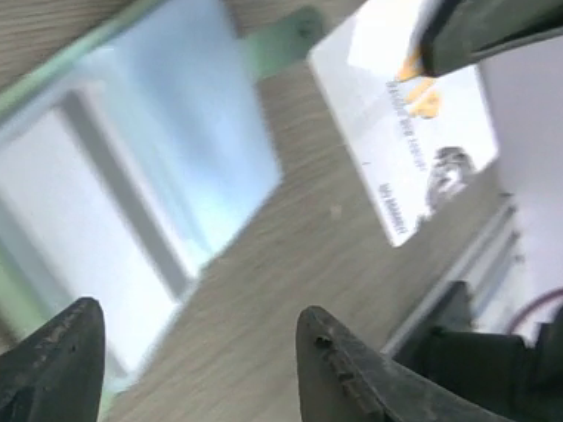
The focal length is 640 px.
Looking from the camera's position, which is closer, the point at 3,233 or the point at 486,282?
the point at 3,233

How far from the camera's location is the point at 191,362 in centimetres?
26.0

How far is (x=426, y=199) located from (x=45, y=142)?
132 millimetres

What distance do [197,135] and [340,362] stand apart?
0.536 feet

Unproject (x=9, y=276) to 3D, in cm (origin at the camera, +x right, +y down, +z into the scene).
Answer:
(-8.0, 1.9, 18.0)

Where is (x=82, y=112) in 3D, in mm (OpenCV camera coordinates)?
(-67, -33, 208)

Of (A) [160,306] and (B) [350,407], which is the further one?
(A) [160,306]

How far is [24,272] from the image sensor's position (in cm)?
17.9

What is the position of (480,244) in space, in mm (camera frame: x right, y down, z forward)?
(183, 32, 618)

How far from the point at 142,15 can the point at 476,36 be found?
0.387 feet

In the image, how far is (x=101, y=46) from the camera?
0.722ft

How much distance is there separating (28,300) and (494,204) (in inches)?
22.18

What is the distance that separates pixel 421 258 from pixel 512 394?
116 mm

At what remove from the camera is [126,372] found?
207 mm

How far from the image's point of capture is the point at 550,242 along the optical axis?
71.6cm

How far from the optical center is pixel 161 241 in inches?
9.10

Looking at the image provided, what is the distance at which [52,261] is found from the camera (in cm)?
18.6

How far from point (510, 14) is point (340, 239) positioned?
19.0 cm

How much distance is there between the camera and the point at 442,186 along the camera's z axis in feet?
0.772

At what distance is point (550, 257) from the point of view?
72.2 cm

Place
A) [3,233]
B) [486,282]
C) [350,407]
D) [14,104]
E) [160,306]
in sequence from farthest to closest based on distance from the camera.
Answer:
[486,282] > [160,306] > [14,104] > [3,233] > [350,407]

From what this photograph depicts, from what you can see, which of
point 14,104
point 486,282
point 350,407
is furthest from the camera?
point 486,282

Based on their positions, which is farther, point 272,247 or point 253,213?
point 272,247
